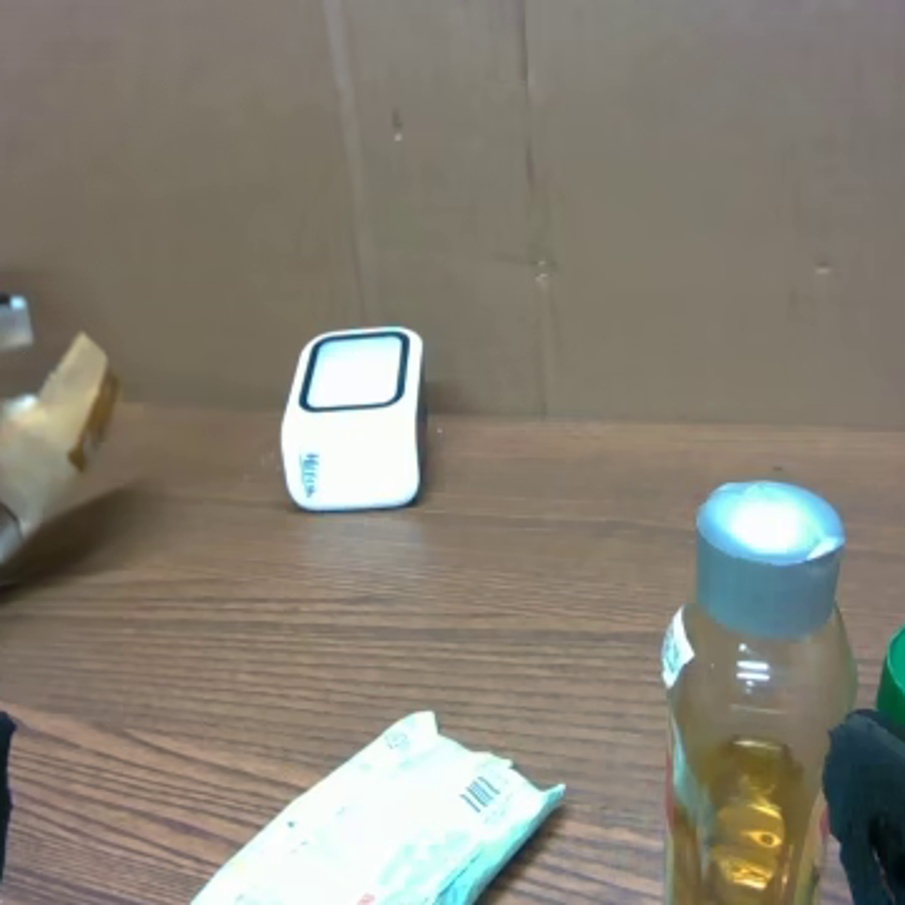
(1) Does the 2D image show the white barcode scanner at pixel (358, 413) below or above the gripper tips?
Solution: The white barcode scanner at pixel (358, 413) appears above the gripper tips in the 2D image.
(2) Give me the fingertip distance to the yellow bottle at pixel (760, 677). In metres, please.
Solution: The yellow bottle at pixel (760, 677) lies roughly 0.112 metres from the fingertips.
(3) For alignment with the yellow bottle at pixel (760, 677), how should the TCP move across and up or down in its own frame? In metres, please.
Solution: The in-plane displacement from the gripper axis to the yellow bottle at pixel (760, 677) amounts to 0.071 metres right and 0.049 metres down.
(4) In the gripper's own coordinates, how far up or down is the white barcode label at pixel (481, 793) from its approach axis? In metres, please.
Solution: In the end effector's frame, the vertical correction needed to align with the white barcode label at pixel (481, 793) is 0.162 metres down.
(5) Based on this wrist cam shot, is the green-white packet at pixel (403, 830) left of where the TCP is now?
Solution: yep
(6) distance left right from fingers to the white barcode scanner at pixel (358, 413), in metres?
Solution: Laterally, the white barcode scanner at pixel (358, 413) lies away from the gripper tips by 0.055 metres left.
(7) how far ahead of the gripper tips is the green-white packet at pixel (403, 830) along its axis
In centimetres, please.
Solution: Ignoring sideways offset, the green-white packet at pixel (403, 830) is ahead of the fingertips along the gripper's pointing direction by 12.8 centimetres.
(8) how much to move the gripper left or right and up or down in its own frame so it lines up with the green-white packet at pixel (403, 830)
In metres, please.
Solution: To center the green-white packet at pixel (403, 830) on the tool axis, the gripper moves 0.013 metres left and 0.165 metres down.
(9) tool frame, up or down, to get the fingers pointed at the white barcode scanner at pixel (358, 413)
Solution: To aim directly at the white barcode scanner at pixel (358, 413), the end effector must shift, in its own frame, down.
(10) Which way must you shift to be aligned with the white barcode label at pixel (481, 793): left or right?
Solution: Measured against the claw, the white barcode label at pixel (481, 793) lies right.
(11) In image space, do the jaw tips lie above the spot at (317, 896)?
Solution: Yep.
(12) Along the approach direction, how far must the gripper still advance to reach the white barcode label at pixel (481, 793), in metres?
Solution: The gripper's remaining advance to be level with the white barcode label at pixel (481, 793) is 0.143 metres.
